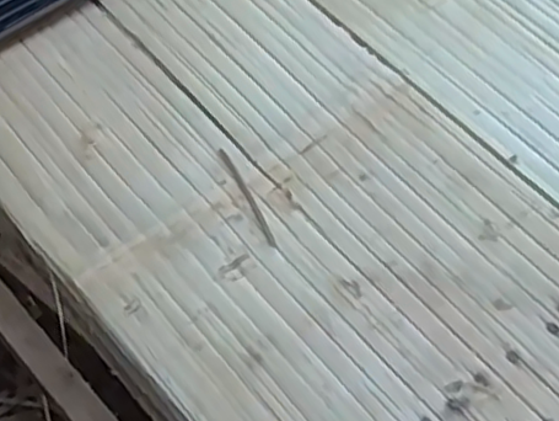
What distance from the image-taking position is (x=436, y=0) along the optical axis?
483mm

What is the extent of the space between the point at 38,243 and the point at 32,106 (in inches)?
3.33

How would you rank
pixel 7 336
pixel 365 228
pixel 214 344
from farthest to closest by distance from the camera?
pixel 7 336 → pixel 365 228 → pixel 214 344

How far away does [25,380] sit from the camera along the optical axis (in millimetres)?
1117

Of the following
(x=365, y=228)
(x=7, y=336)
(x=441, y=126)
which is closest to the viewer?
(x=365, y=228)

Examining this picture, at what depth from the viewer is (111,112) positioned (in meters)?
0.40

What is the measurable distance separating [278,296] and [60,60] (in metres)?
0.18

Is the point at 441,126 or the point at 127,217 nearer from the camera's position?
the point at 127,217

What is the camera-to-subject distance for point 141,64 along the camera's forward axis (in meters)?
0.43

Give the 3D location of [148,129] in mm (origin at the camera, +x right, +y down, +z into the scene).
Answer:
(-70, -43, 404)

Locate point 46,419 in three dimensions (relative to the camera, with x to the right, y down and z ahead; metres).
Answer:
(-0.351, 0.315, 1.114)

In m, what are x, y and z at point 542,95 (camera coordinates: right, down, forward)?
(0.144, -0.064, 0.459)

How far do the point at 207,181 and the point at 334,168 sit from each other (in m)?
0.07

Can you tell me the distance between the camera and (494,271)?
15.58 inches

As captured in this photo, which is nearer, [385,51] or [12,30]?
[12,30]

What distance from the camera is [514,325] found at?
1.261 feet

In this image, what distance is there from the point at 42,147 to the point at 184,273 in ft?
0.34

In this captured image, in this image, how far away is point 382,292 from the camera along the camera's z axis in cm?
38.2

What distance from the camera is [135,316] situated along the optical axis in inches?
13.66

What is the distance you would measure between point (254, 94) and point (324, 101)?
3.8 centimetres

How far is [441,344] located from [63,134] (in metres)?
0.21

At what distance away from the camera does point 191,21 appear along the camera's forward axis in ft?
1.46

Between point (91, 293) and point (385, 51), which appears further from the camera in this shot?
point (385, 51)
